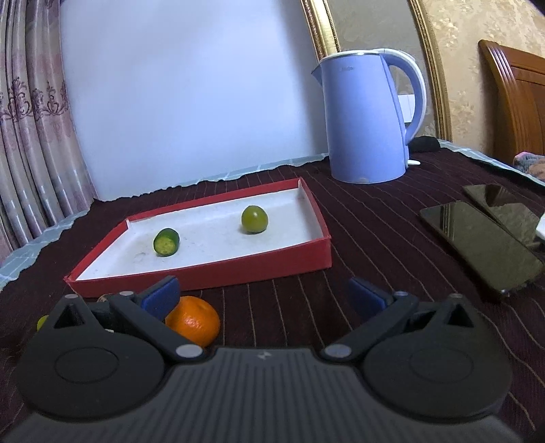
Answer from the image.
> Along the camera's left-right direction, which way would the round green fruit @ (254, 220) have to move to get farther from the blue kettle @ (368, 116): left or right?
left
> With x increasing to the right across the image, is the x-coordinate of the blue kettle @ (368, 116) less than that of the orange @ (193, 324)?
no
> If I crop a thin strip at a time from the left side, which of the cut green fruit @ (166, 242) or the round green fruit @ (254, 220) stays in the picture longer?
the round green fruit
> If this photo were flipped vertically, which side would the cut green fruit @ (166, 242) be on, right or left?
left
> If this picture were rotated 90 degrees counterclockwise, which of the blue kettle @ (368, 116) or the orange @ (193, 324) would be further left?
the blue kettle
